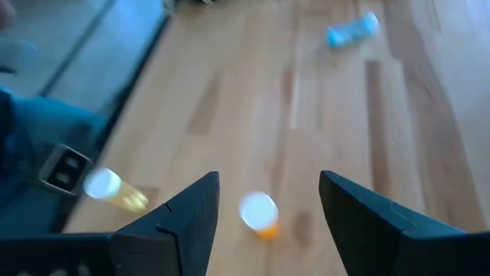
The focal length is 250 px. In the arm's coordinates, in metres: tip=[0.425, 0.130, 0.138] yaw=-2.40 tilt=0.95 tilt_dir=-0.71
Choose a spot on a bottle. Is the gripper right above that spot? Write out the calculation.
Bottle: at (259, 212)
Where the gripper would land: (287, 242)
Offset right in the image ≈ -0.018 m
Offset up in the image ≈ 0.012 m
Image right, in the arm's axes = (cos(yaw), sin(yaw)) = (cos(-2.40), sin(-2.40)) = (-0.737, -0.675)
Image up, in the arm's axes = (-sin(yaw), cos(yaw)) = (0.675, -0.737)
Move = offset right * image right + offset up * image up = -0.018 * (-0.737, -0.675) + 0.012 * (0.675, -0.737) = (0.021, 0.003) m
Target = tip + move = (0.425, 0.130) + (0.021, 0.003) = (0.446, 0.133) m
Length of the move = sqrt(0.021^2 + 0.003^2) = 0.021 m
Lined up (within 0.02 m)? 0.021 >= 0.02, so no
